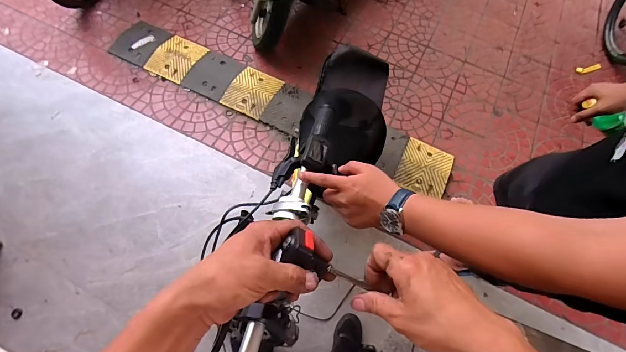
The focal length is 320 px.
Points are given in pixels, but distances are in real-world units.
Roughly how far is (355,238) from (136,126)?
1.213 metres

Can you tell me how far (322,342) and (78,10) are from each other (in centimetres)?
228.9

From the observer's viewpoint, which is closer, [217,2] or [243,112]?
[243,112]

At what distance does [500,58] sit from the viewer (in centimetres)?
193.8

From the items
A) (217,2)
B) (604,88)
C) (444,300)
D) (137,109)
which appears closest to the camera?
(444,300)

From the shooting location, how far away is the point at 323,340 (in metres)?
1.252

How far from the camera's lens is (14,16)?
6.116ft

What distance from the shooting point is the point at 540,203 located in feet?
2.311

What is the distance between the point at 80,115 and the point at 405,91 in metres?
1.723

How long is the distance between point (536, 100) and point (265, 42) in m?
1.571

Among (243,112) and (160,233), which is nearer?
(160,233)

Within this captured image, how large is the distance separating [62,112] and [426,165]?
1.849 m

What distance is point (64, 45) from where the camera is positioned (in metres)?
1.771

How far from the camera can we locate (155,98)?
1.664 metres

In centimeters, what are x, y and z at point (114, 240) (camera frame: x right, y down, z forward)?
(-86.5, 28.0, 137.5)

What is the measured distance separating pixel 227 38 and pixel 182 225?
44.78 inches

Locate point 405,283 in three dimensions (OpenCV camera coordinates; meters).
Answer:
(0.092, 0.107, 0.315)

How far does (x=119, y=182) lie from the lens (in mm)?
1486

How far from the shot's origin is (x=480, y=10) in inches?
84.02

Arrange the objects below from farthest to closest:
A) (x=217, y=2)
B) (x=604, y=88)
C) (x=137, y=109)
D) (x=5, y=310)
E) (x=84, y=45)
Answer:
1. (x=217, y=2)
2. (x=84, y=45)
3. (x=137, y=109)
4. (x=5, y=310)
5. (x=604, y=88)

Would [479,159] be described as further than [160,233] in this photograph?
Yes

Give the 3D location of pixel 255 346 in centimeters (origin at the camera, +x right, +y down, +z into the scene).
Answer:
(-6.7, 19.8, 36.8)

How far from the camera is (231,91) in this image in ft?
5.561
